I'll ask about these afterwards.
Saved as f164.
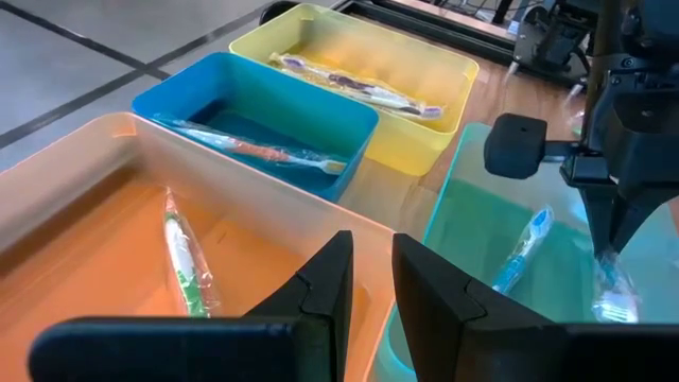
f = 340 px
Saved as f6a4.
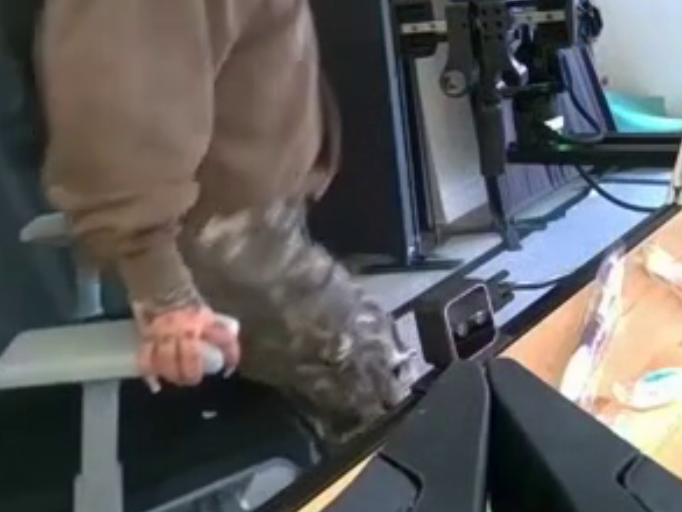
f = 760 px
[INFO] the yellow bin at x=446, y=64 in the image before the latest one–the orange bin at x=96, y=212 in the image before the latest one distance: 44.3 cm
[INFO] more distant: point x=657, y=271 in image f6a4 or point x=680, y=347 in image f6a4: Point x=657, y=271 in image f6a4
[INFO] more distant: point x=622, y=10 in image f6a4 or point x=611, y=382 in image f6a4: Point x=622, y=10 in image f6a4
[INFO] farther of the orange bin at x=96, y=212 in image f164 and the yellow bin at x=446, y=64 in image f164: The yellow bin
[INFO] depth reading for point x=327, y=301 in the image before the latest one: 6.4 cm
